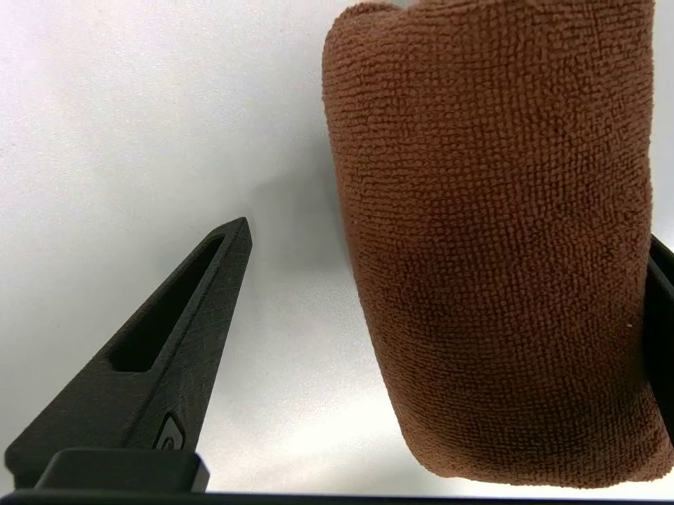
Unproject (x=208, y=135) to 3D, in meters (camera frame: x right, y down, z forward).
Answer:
(-0.037, -0.034, 0.136)

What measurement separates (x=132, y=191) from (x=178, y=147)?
2.0 centimetres

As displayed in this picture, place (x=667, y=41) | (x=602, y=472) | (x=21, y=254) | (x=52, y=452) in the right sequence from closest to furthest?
(x=52, y=452), (x=602, y=472), (x=667, y=41), (x=21, y=254)

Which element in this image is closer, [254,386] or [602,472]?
[602,472]

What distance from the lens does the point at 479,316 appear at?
8.0 cm

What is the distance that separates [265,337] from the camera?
6.22 inches

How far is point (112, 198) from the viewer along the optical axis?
14.4 cm

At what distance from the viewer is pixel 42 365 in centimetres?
16.4

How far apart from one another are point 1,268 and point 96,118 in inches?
2.31

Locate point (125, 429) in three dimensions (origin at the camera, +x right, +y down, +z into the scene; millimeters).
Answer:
(-30, 25, 67)

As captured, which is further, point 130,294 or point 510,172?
point 130,294

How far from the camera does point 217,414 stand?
169mm

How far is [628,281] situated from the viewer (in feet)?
0.256

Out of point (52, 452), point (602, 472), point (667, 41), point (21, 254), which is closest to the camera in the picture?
point (52, 452)

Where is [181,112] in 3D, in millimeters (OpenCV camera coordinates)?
(-44, -40, 134)

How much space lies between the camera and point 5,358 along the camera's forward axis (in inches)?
6.42

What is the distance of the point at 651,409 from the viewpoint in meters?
0.087

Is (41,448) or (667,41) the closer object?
(41,448)

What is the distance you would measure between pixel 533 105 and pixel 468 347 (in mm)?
44

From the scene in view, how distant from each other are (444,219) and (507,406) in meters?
0.040

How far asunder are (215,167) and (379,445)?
11.7cm

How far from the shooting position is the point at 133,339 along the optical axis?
0.086 meters
